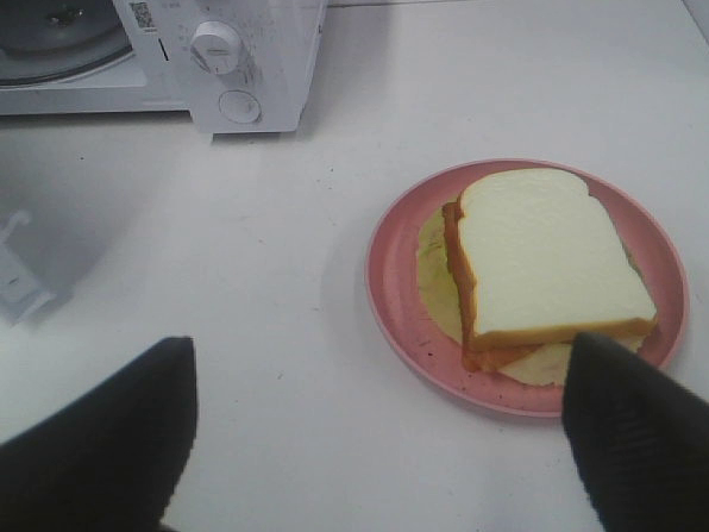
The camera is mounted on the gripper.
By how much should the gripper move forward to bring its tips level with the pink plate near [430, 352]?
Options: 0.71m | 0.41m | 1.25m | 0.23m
0.23m

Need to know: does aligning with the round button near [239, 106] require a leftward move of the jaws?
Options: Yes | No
Yes

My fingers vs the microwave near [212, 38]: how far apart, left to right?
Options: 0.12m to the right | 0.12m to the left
0.12m to the left

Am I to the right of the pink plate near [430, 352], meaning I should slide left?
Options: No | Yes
No

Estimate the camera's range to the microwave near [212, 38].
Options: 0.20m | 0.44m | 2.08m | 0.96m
0.44m

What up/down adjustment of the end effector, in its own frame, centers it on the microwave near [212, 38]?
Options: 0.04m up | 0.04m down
0.04m up

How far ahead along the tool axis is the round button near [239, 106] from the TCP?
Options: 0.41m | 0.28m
0.41m

